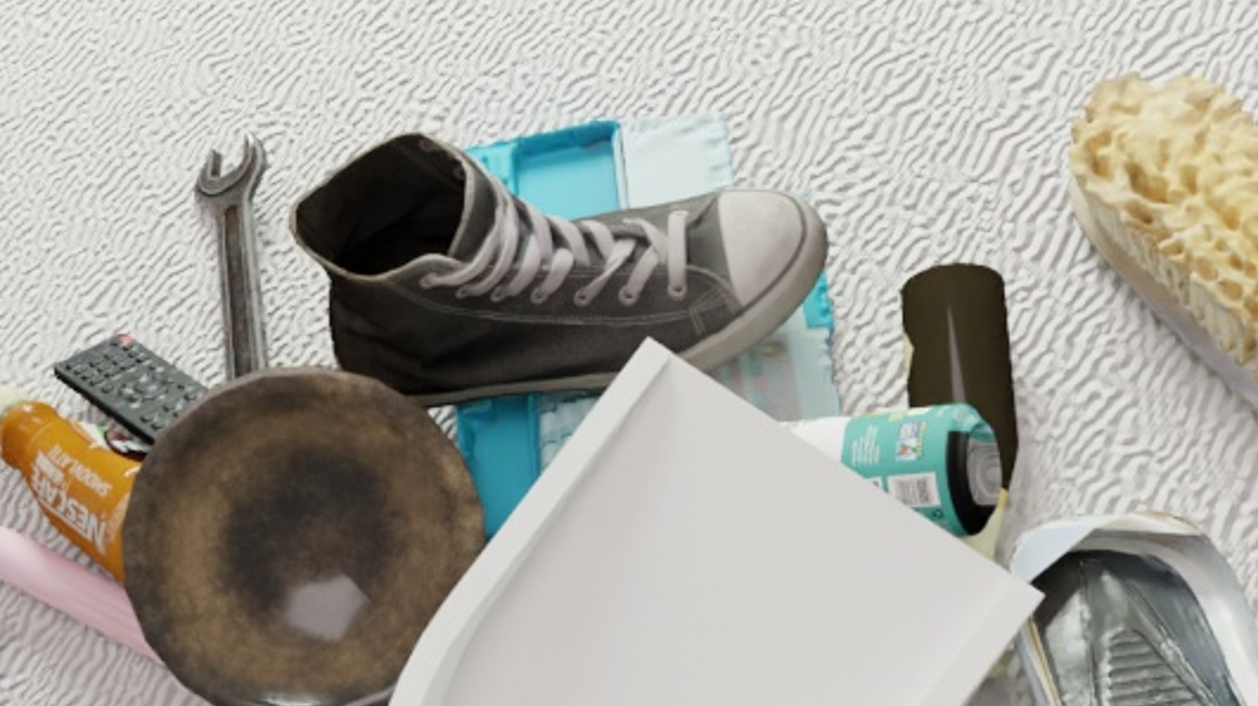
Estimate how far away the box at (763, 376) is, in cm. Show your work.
Opposite edges: (496, 141), (496, 528)
True size across the line of sight ≈ 18.5 cm
Size in the image = 528 − 141 = 387 px
Focal length ≈ 2170 px
Depth = focal length × true size ÷ size in the image = 2170 × 18.5 ÷ 387 = 103.7 cm
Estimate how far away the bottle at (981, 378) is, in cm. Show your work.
Opposite edges: (958, 262), (984, 552)
True size across the line of sight ≈ 12.6 cm
Size in the image = √((984 − 958)² + (552 − 262)²) = 291 px
Depth = focal length × true size ÷ size in the image = 2170 × 12.6 ÷ 291 = 94.0 cm
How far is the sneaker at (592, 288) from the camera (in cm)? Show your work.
Opposite edges: (292, 220), (804, 302)
True size across the line of sight ≈ 23.3 cm
Size in the image = √((804 − 292)² + (302 − 220)²) = 519 px
Depth = focal length × true size ÷ size in the image = 2170 × 23.3 ÷ 519 = 97.4 cm
